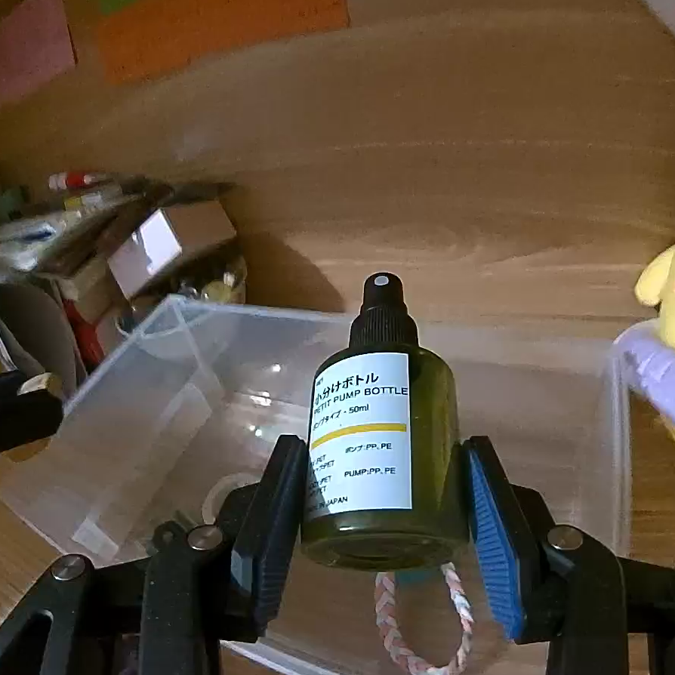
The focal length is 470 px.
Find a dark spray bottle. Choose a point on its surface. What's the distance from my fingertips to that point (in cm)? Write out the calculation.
Where the fingertips would meet: at (383, 463), depth ≈ 12.9 cm
Dark spray bottle: at (386, 503), depth ≈ 9.3 cm
Forward = object depth − fingertip depth = 9.3 − 12.9 = -3.6 cm
Right of the fingertips ≈ 0.0 cm
Down from the fingertips ≈ -0.2 cm
Distance = √(forward² + right² + down²) = √((-3.6)² + 0.0² + (-0.2)²) = 3.6 cm
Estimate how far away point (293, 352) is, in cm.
25.7
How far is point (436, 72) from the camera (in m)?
0.242
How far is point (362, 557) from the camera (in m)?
0.100
